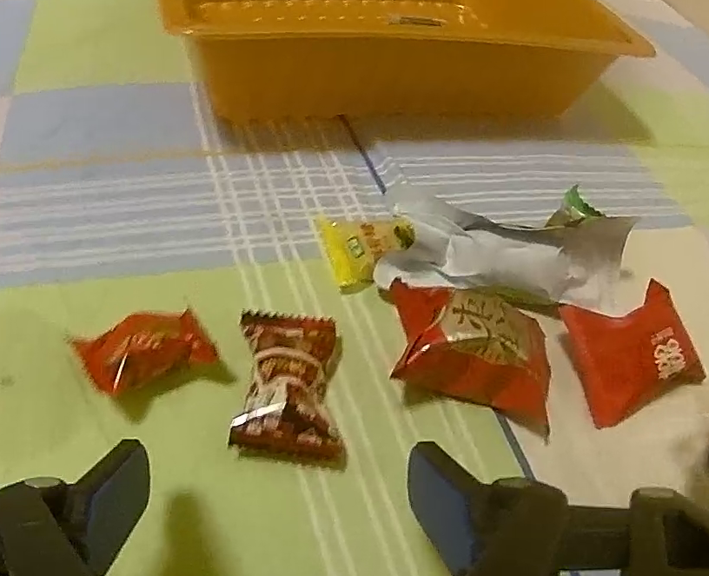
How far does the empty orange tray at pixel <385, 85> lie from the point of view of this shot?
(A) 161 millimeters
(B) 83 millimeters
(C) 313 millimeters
C
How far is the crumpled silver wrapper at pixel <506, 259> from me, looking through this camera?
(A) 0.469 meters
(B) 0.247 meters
B
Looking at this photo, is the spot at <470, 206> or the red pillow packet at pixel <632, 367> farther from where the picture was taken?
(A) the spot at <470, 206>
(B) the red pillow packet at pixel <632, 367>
A
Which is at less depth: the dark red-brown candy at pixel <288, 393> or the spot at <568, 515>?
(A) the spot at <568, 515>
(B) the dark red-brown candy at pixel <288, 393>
A
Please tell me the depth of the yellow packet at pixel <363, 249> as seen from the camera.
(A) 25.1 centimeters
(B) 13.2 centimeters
A
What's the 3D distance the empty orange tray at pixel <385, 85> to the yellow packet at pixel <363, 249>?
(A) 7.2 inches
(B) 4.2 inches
B
